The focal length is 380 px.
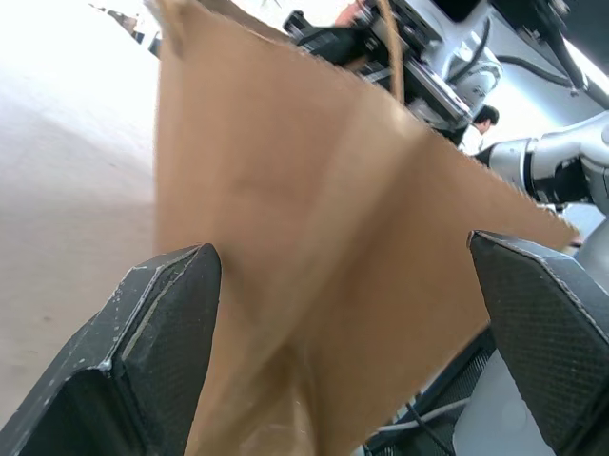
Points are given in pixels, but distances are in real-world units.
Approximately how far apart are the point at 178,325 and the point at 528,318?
68 mm

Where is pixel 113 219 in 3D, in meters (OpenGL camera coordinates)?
(-0.115, 0.005, -0.221)

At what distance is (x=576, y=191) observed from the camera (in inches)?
12.53

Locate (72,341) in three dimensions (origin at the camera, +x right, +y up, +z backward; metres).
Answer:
(-0.038, -0.018, -0.059)

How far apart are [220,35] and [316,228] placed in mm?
54

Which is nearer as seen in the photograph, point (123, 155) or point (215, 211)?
point (215, 211)

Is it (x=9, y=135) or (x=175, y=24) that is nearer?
(x=175, y=24)

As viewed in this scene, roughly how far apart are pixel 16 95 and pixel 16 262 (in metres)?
0.160

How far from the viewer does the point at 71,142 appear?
253 mm

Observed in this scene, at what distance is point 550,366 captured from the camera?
68 mm

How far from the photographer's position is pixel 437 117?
172mm

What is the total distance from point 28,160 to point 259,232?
0.193m

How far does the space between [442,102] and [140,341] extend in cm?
15.9

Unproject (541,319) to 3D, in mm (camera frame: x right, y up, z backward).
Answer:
(44, -17, -70)

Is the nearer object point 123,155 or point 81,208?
point 81,208

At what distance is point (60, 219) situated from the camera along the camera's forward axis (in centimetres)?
19.2

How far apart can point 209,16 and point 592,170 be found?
1.078 ft

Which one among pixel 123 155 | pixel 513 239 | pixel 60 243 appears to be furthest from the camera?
pixel 123 155

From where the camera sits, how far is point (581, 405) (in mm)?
62

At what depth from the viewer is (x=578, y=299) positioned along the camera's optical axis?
0.063m

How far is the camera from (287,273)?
95 millimetres

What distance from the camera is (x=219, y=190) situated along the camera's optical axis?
100mm

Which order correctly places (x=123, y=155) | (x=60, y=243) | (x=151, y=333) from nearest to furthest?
(x=151, y=333), (x=60, y=243), (x=123, y=155)
